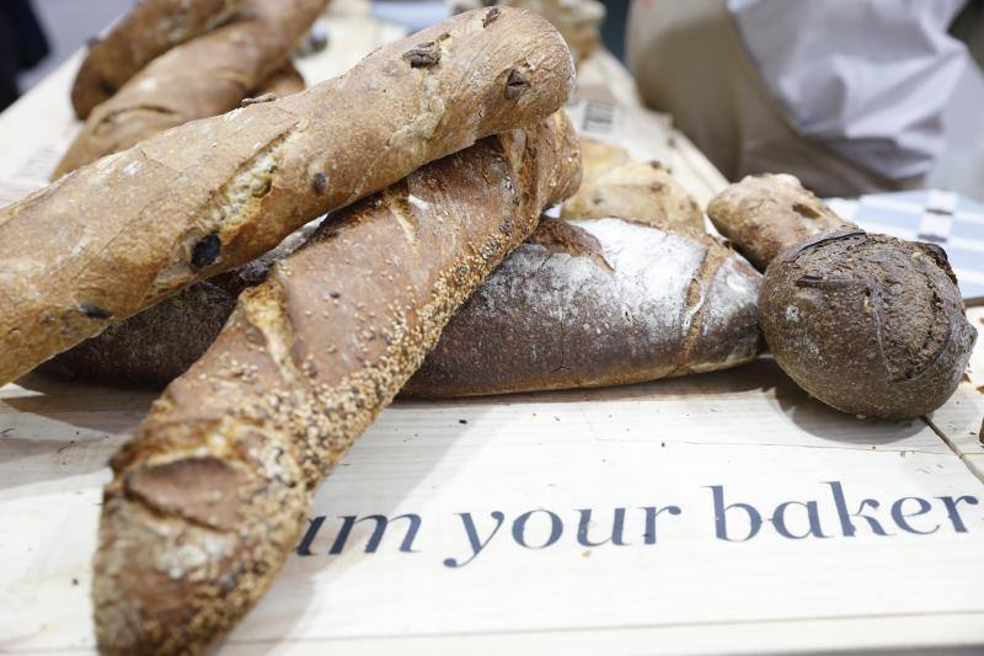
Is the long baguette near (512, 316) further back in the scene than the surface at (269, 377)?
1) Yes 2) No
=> 1) Yes
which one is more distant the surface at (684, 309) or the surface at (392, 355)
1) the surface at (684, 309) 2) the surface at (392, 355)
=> 1) the surface at (684, 309)
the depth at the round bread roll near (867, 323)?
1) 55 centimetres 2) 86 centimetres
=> 1) 55 centimetres
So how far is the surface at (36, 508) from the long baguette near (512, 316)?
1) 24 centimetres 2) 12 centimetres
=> 1) 24 centimetres
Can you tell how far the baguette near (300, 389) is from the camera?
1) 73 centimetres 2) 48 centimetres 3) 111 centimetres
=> 2) 48 centimetres
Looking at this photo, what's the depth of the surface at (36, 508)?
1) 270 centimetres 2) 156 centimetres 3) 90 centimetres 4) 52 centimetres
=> 4) 52 centimetres
